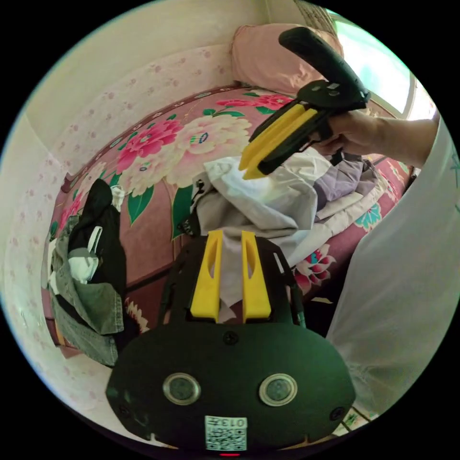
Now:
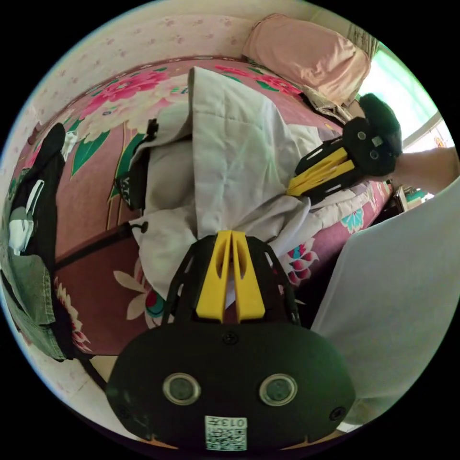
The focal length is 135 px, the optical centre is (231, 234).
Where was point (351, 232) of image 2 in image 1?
[368, 230]
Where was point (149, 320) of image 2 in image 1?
hidden
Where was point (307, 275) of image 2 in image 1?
[327, 276]
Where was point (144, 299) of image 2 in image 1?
hidden
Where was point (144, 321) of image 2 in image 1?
hidden
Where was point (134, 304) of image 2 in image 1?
hidden
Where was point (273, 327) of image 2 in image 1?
on the gripper
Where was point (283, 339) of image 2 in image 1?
on the gripper
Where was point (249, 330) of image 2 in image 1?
on the gripper
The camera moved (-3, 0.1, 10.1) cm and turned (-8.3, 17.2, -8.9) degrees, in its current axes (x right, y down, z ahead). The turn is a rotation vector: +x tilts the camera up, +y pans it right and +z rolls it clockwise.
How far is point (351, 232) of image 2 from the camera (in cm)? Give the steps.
Match in image 1: (368, 230)
Lens distortion: too large to triangulate
Estimated depth ≈ 31.5 cm
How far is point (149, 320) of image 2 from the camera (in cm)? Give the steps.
Match in image 1: hidden, so can't triangulate
Estimated depth ≈ 16.5 cm
